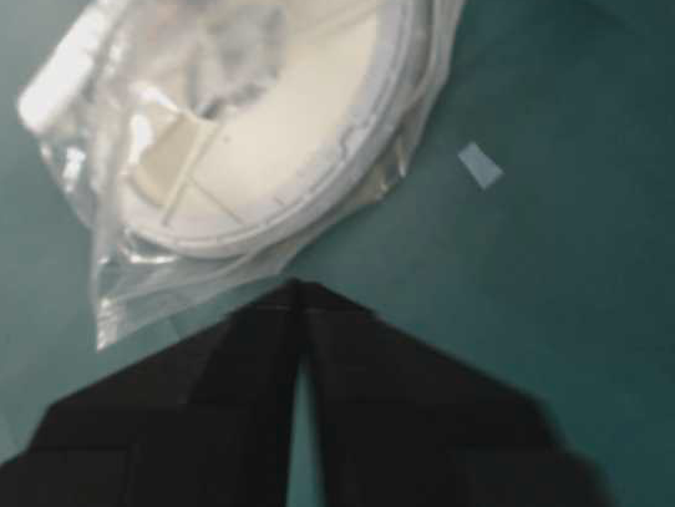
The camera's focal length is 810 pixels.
For this image, determine the depth of the bag near (130, 277). Answer in inches.

14.5

Camera distance of point (19, 150)? Answer in inches.

17.4

Let me check the distance from point (376, 62) to point (212, 490). Answer in inches.

9.8

Camera distance of point (212, 490)? Answer in inches.

3.6

Measure the straight-line distance from point (148, 229) to the bag near (130, 277). Answer in inches.

0.9

In terms of distance from the camera, does point (148, 229) exceed point (628, 305)?

Yes

Give the 3D distance separating point (528, 497) and point (598, 426). Answer in inches.

7.1

